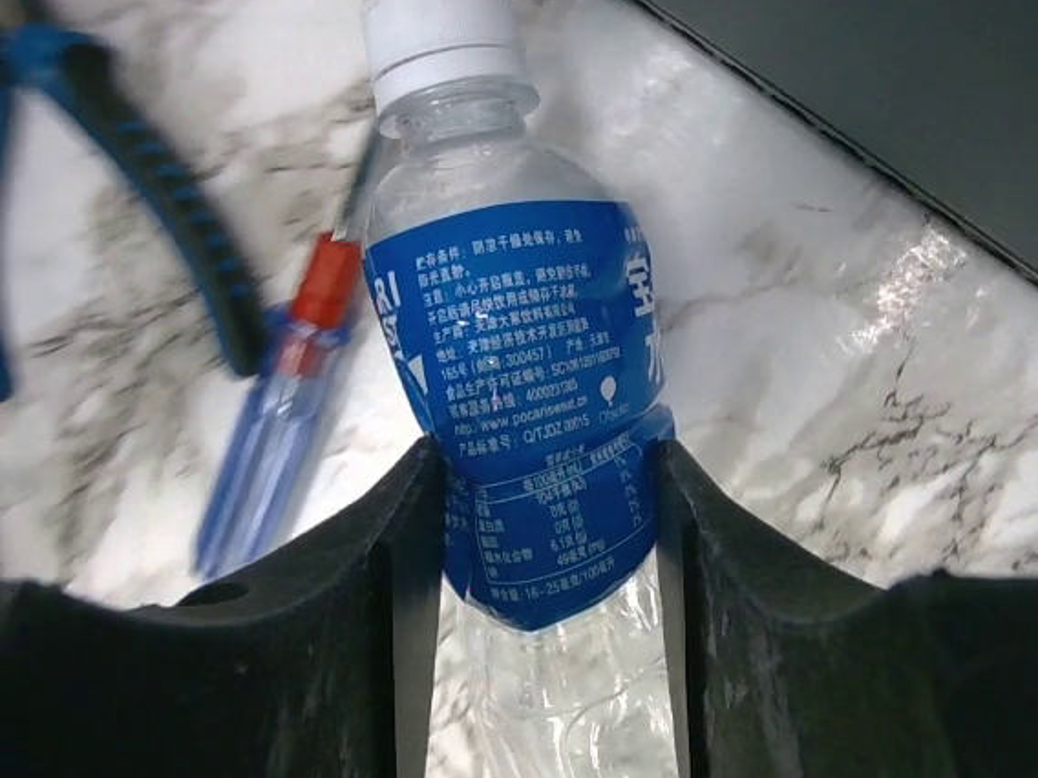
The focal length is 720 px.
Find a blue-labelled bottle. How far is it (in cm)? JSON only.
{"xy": [508, 271], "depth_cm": 13.3}
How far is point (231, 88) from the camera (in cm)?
20.4
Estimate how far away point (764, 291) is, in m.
0.193
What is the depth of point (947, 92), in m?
0.154
